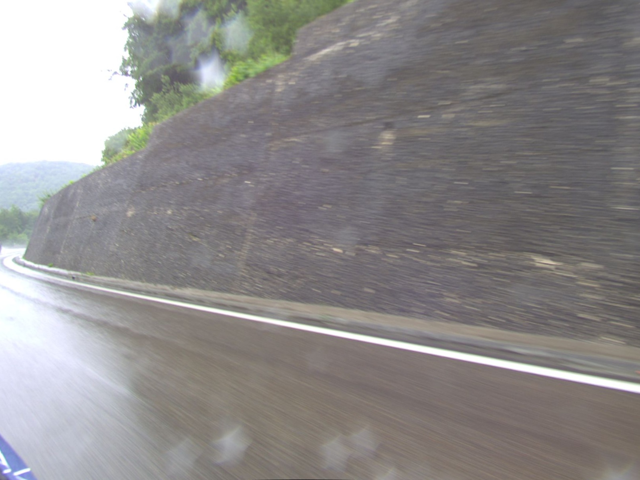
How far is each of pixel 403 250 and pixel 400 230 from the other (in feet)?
1.34

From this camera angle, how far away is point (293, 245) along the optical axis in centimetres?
1007

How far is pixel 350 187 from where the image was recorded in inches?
368

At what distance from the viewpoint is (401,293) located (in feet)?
25.5

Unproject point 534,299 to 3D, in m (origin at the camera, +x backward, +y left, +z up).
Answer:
(-6.28, -3.30, -0.89)

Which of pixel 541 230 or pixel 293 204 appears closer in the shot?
pixel 541 230

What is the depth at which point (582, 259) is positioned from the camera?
604cm

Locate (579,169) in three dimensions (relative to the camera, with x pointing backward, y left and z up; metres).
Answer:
(-6.37, -4.04, 1.07)

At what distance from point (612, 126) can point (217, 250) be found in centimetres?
984

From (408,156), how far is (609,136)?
3.42 m

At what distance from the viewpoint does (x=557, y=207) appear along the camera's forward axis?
6.43 metres

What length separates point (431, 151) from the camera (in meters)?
8.16

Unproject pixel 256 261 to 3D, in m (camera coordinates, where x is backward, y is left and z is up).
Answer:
(-10.85, 1.76, -0.55)

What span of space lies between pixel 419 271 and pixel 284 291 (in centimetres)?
356

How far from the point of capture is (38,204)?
149ft

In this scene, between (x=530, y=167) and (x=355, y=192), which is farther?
(x=355, y=192)

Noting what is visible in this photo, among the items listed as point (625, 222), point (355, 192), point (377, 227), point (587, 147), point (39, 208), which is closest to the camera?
point (625, 222)

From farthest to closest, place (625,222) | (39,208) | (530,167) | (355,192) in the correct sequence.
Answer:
(39,208) > (355,192) > (530,167) > (625,222)

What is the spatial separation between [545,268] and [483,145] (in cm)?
248

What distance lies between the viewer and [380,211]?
28.2 ft

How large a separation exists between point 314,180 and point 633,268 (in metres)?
6.64

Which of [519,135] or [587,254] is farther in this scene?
[519,135]

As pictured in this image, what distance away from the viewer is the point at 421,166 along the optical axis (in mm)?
8239
